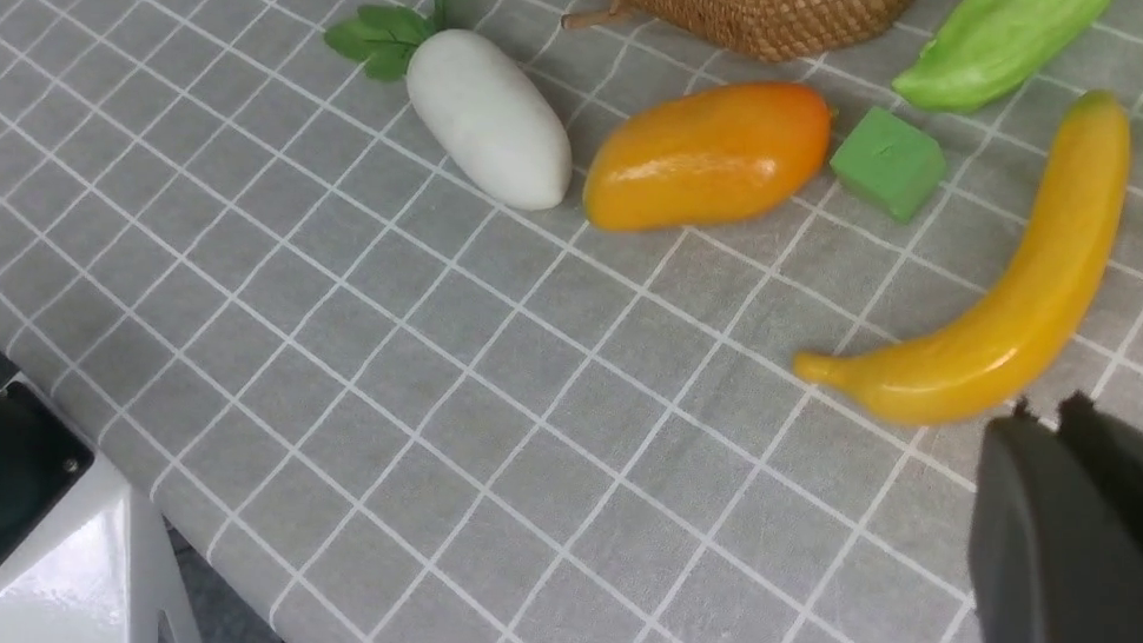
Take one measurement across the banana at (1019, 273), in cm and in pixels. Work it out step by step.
True span ≈ 15.0 cm
Edge pixels: (868, 410), (1128, 176)
Span in the image = √((1128 − 868)² + (410 − 176)²) = 350 px
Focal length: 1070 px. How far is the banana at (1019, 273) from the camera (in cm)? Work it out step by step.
Distance from the camera = focal length × true span / span in the image = 1070 × 15.0 / 350 = 45.9 cm
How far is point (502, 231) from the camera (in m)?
0.56
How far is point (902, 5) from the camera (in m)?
0.55
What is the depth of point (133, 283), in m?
0.61
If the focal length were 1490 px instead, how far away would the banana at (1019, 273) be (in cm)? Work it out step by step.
Distance from the camera = focal length × true span / span in the image = 1490 × 15.0 / 350 = 63.9 cm
